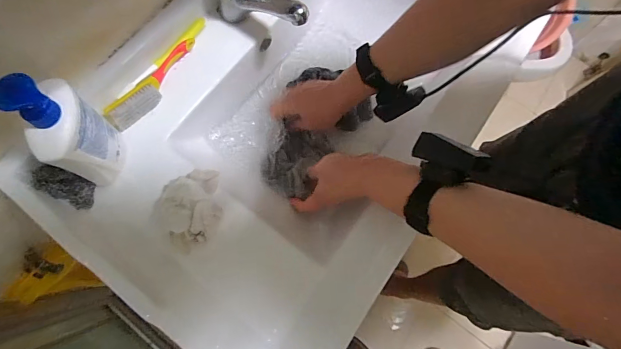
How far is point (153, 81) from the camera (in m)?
0.492
